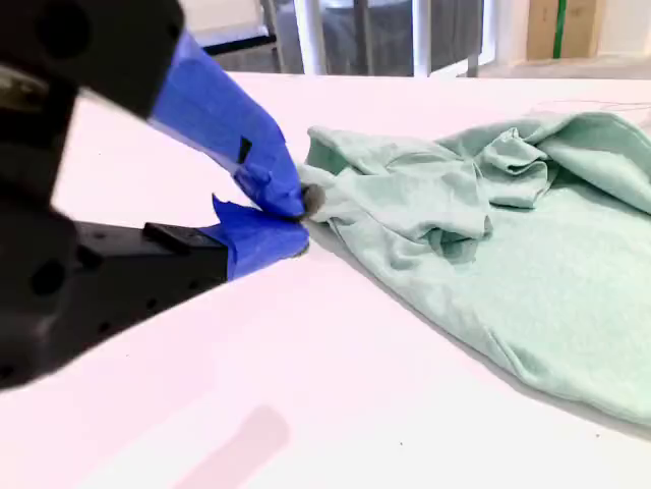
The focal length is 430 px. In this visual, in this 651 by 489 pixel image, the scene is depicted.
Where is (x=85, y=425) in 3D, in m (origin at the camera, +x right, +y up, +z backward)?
(-0.102, -0.081, -0.175)

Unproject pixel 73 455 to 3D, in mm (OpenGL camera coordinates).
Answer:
(-99, -88, -163)

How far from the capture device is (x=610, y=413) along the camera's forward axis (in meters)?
0.16

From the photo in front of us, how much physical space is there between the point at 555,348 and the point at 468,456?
0.221 ft

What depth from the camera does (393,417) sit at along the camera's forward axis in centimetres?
16.6

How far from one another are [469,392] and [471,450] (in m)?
0.03

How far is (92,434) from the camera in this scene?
171 millimetres

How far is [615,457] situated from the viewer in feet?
0.48

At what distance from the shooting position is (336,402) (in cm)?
17.4

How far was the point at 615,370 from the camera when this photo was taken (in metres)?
0.18

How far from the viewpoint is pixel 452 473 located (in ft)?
0.48

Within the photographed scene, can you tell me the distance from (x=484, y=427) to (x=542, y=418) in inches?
0.85

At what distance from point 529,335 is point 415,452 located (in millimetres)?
78

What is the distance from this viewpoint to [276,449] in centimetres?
15.8

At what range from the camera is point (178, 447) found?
0.16 metres

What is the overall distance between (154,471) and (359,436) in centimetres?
7.2

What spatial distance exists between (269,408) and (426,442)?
62 millimetres

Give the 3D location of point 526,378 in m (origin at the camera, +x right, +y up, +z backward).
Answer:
(0.070, -0.062, -0.174)
